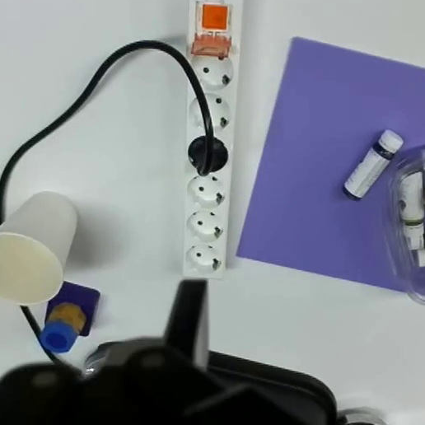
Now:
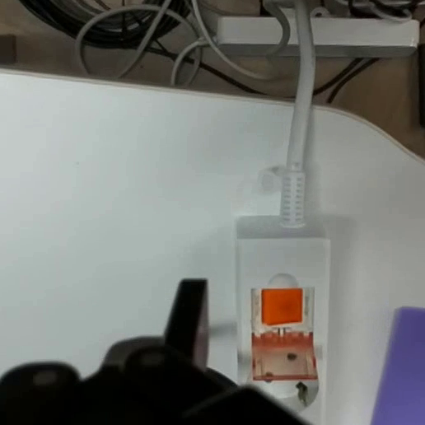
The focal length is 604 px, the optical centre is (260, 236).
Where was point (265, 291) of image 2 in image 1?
[204, 6]
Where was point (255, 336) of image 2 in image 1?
[197, 35]
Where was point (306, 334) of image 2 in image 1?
[228, 38]
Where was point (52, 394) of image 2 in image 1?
on the gripper
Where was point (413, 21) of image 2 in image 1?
out of view
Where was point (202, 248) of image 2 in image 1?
out of view
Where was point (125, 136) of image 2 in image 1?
out of view
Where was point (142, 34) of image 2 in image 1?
out of view
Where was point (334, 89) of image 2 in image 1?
out of view
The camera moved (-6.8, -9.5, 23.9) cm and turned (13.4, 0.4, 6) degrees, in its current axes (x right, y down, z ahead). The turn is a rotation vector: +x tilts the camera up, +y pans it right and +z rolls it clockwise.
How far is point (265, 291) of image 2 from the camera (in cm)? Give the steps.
Match in image 1: (204, 6)
Lens distortion: small
Without the rotation = (204, 6) rotated by (-13.4, -0.4, -6) degrees = (188, 163)
Disparity in y = 163 - 291 = -128 px
Pixels from centre = 163 - 236 = -73 px
Depth = (focal length * move down - pixels from centre * move ahead) / disparity = (604 * (-9.5) - (-73) * 23.9) / (-128) = (-5738 - (-1744.7)) / (-128) = -3993.3 / (-128) = 31.2 cm
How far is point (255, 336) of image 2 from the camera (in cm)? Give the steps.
Match in image 1: (197, 35)
Lens distortion: small
Without the rotation = (197, 35) rotated by (-13.4, -0.4, -6) degrees = (183, 190)
Disparity in y = 190 - 336 = -146 px
Pixels from centre = 190 - 236 = -46 px
Depth = (focal length * move down - pixels from centre * move ahead) / disparity = (604 * (-9.5) - (-46) * 23.9) / (-146) = (-5738 - (-1099.4)) / (-146) = -4638.6 / (-146) = 31.8 cm
